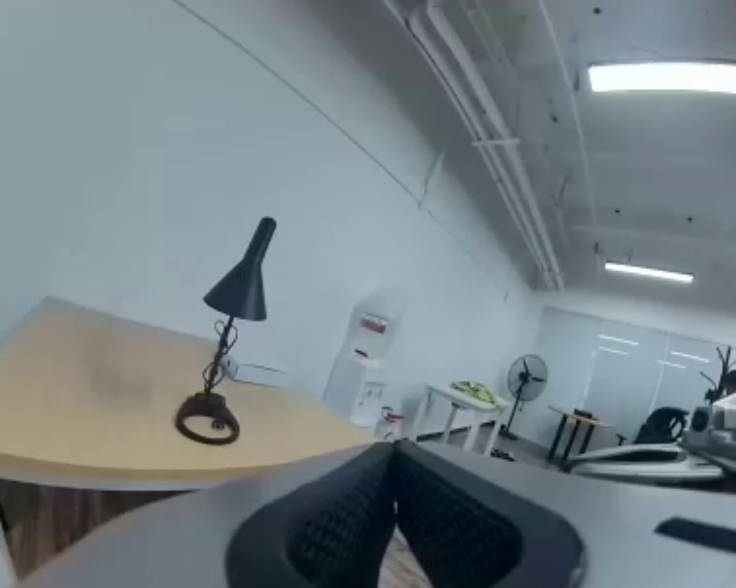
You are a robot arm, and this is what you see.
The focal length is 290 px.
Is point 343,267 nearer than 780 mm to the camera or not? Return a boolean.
False
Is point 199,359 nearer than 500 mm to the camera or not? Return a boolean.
False
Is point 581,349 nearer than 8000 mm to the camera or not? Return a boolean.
True
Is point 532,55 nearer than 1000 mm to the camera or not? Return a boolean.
False
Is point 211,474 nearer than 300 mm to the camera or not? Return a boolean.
False
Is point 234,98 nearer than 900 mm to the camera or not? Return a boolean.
False
